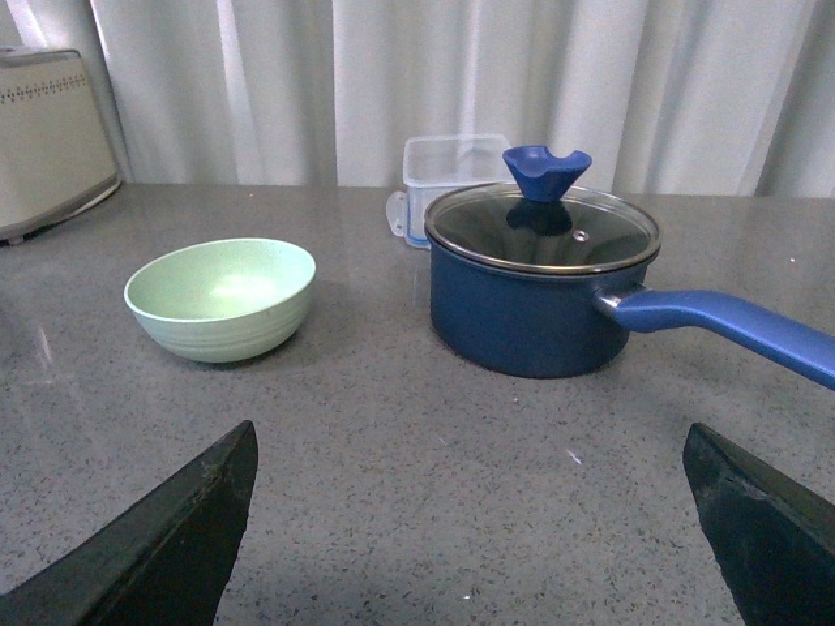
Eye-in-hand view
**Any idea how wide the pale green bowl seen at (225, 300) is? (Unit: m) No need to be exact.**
0.12 meters

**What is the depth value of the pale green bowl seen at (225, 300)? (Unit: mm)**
430 millimeters

